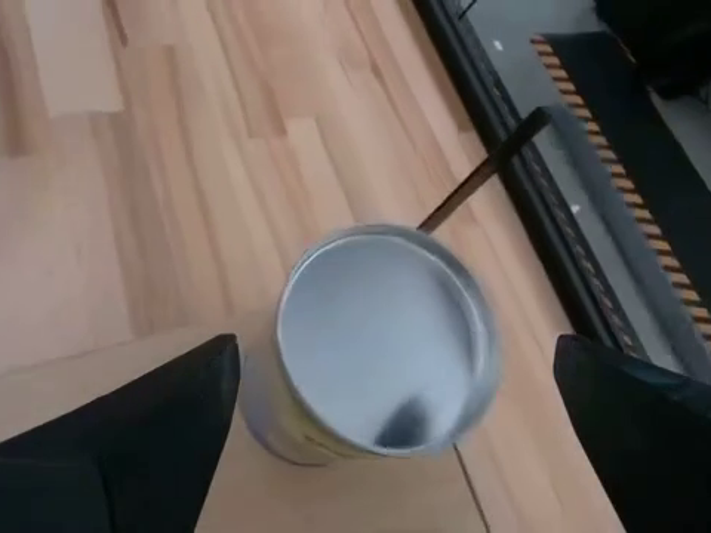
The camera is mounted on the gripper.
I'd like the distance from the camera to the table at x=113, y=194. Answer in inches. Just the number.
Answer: 10.7
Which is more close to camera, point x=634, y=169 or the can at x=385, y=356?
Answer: can at x=385, y=356
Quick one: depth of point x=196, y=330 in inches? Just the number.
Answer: 8.4
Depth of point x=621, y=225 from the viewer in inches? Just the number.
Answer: 65.5
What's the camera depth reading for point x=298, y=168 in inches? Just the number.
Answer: 12.6
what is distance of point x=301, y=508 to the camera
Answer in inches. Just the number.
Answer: 7.8
